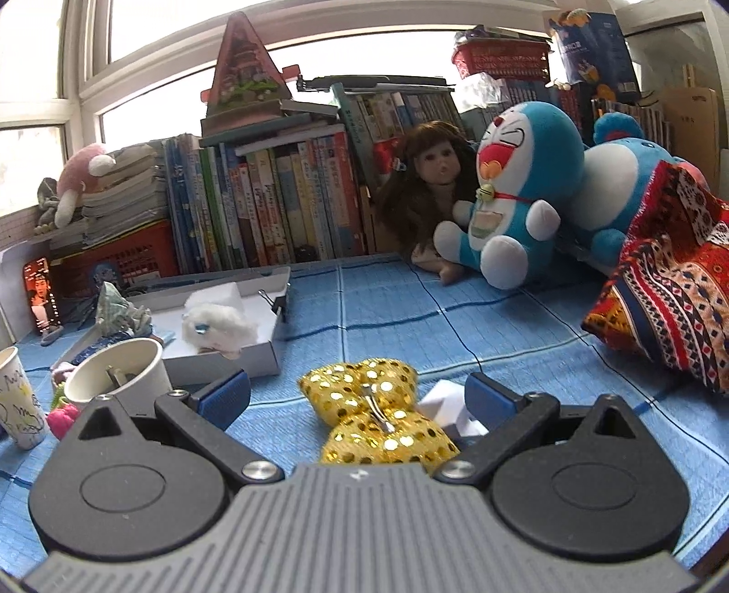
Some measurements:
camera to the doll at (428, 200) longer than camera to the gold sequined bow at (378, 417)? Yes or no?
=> Yes.
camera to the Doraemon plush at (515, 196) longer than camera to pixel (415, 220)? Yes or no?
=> No.
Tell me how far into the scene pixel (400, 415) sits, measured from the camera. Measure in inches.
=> Maybe 7.4 inches.
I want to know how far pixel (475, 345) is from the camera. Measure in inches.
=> It's roughly 11.7 inches from the lens.
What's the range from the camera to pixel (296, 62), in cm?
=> About 67.2 centimetres from the camera.
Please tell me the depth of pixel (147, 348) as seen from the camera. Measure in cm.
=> It's about 19.5 centimetres away.
